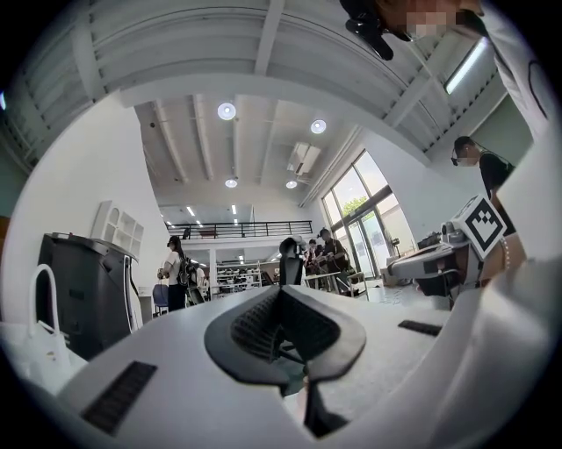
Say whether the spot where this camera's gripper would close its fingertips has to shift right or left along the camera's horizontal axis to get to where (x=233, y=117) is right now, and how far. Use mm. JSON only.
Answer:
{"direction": "left", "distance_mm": 1753}

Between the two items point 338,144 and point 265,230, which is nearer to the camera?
point 338,144

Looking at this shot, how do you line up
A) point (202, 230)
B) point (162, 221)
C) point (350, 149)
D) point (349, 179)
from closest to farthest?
1. point (162, 221)
2. point (350, 149)
3. point (349, 179)
4. point (202, 230)

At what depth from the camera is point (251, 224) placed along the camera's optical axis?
22.930 ft

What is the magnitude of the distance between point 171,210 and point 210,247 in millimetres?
3445

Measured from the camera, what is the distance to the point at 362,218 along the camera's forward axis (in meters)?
4.850

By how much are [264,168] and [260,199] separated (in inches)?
67.56

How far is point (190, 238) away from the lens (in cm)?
587.4

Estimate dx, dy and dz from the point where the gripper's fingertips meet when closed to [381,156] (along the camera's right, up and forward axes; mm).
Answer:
(3219, 2170, 3227)

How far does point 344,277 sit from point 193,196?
7.493 meters

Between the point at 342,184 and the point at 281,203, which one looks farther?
the point at 281,203

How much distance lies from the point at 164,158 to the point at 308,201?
781.1 centimetres

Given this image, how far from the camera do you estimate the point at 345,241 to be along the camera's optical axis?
5696 mm

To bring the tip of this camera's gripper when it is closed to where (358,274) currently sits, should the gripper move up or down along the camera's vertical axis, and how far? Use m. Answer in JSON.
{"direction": "down", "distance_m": 0.719}

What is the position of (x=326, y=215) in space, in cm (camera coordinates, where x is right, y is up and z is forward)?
(245.9, 39.8, 682.7)

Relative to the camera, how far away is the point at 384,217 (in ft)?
12.637

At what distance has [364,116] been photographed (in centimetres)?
123.1

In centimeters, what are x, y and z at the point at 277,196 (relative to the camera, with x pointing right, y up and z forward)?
(-18.8, 152.8, 767.6)

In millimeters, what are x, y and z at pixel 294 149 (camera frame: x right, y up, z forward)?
(601, 3070, 5086)

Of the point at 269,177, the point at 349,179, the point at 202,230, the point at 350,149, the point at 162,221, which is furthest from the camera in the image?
the point at 269,177

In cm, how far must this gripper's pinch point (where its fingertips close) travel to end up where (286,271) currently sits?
90.9

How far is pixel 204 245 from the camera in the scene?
5.686 meters

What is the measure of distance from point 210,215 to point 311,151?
6295mm

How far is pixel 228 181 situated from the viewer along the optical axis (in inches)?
219.19

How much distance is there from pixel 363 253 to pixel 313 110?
5.938 m

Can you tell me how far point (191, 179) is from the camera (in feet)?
21.106
